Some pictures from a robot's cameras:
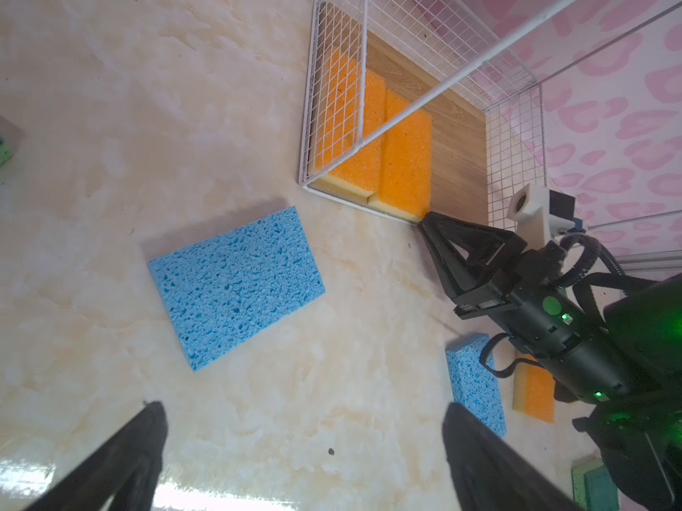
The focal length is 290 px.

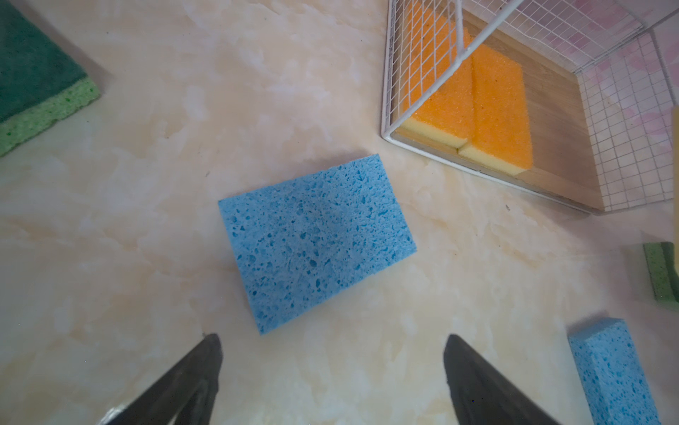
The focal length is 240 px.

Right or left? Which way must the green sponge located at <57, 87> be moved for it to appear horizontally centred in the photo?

Right

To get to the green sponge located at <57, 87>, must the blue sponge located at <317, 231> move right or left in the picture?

Left

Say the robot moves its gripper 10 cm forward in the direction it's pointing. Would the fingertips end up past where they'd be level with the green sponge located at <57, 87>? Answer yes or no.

Yes

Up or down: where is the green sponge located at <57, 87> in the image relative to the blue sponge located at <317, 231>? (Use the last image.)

Up

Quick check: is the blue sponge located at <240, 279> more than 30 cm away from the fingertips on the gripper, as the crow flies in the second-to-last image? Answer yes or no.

No

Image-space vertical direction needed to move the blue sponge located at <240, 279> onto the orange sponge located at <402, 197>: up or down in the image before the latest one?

Up

